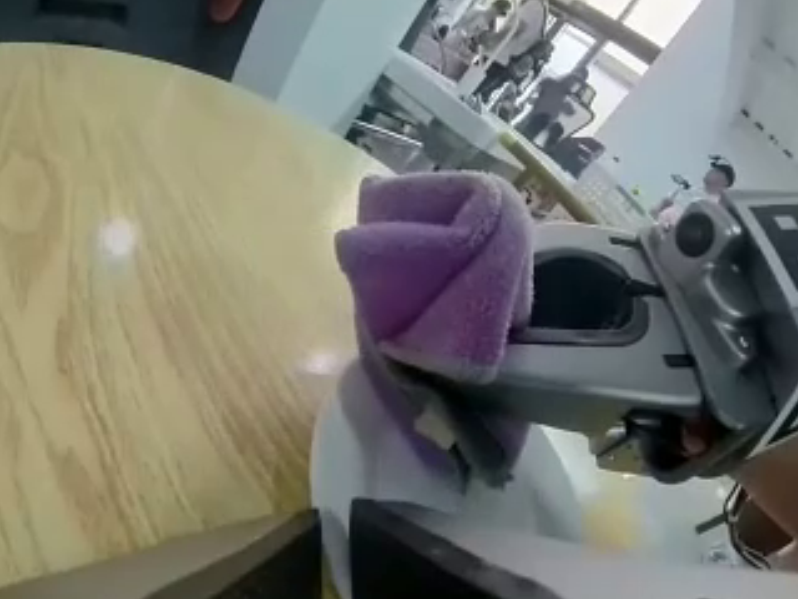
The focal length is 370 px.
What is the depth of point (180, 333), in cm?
12.7
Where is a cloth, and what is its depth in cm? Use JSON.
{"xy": [440, 265], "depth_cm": 10.4}
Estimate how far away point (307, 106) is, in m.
0.693
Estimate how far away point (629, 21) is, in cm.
342.0
